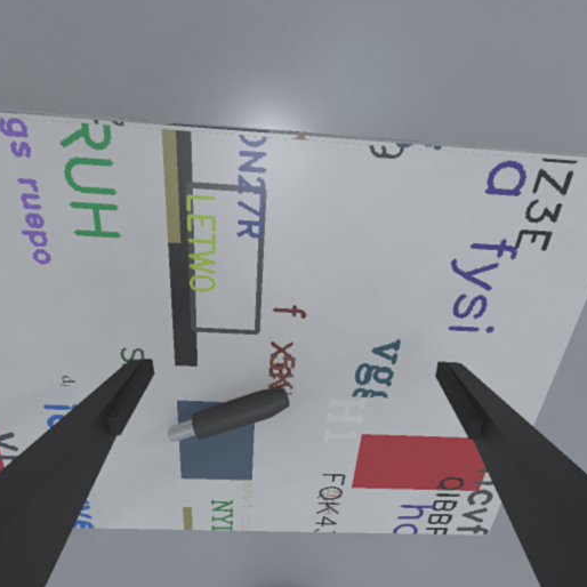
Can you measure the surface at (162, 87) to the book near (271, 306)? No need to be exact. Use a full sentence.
A string stretched from the surface at (162, 87) to the book near (271, 306) would measure 3 inches.
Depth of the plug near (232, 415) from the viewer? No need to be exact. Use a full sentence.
The camera sees the plug near (232, 415) at a depth of 5 inches.
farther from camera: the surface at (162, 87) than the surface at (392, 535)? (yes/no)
No.
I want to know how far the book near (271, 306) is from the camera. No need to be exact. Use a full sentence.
The book near (271, 306) has a depth from the camera of 5 inches.
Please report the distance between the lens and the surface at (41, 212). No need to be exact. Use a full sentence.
The surface at (41, 212) has a depth from the camera of 4 inches.
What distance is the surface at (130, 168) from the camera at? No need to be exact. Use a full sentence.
From the lens, the surface at (130, 168) is about 4 inches away.
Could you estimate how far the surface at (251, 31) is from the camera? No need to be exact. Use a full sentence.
The depth at the surface at (251, 31) is 4 inches.
